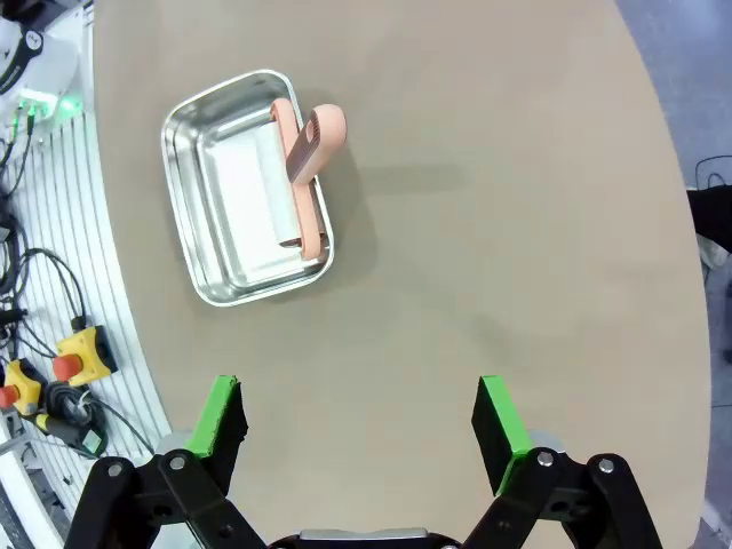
How far is the spot at [420, 475] to the spot at [68, 515] in centimetres? Round it. 82 centimeters
how far away is the spot at [599, 185] from the camera in this shot
Report lengths in centimetres. Round it. 34 centimeters
I'm trying to figure out if the spot at [420, 475] or the spot at [68, 515] is closer to the camera. Which? The spot at [420, 475]
Quick one: depth of the spot at [340, 299] in centimetres? Round it. 38 centimeters
How far from the spot at [363, 446] is the spot at [340, 299] in centimetres? Round it. 15 centimeters
Tell me which of the spot at [30, 418] and the spot at [363, 446] sits nearer to the lens. The spot at [363, 446]
